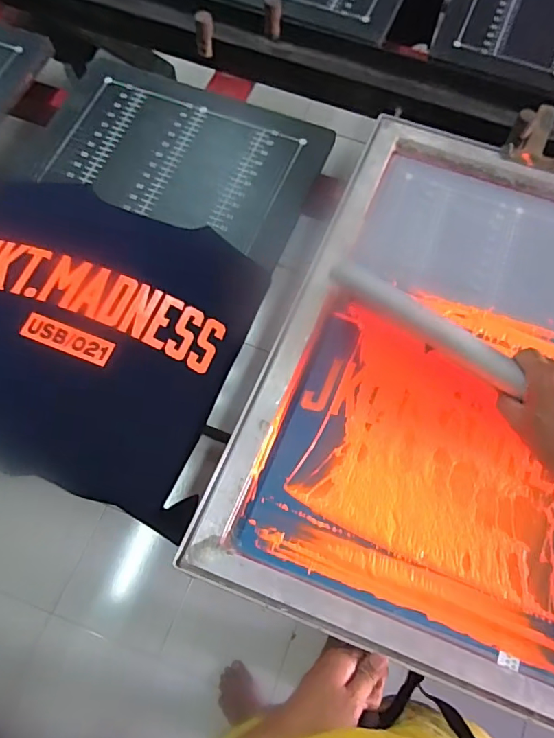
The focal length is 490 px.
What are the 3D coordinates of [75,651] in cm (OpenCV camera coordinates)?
(-50.7, 71.4, 117.9)

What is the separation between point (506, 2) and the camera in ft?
2.73

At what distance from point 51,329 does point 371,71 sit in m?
0.62

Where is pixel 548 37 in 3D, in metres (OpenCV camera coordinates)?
(0.424, -0.510, 0.801)

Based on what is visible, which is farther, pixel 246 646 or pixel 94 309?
pixel 246 646

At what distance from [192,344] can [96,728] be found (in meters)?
1.04

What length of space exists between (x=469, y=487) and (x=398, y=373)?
0.493 feet

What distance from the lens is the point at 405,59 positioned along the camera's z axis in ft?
2.58

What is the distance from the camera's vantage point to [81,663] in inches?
45.80

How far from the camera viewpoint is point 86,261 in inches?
26.14

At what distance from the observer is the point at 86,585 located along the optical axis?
1.25 metres

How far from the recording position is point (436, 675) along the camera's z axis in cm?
42.8

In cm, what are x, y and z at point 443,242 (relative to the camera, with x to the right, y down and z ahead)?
(22.1, -16.4, 66.2)

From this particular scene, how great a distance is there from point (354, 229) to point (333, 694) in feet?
1.72

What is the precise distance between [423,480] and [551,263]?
13.69 inches

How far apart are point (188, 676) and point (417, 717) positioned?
88.8 centimetres

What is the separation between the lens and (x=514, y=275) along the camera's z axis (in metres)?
0.64

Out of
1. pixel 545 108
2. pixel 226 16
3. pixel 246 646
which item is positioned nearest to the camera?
pixel 545 108

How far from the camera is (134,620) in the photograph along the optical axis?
1.21 metres

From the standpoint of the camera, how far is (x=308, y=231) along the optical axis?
670mm

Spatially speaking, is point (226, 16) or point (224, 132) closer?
point (224, 132)

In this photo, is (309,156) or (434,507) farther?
(309,156)

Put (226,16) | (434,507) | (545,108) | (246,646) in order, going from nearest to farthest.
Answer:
(434,507)
(545,108)
(226,16)
(246,646)
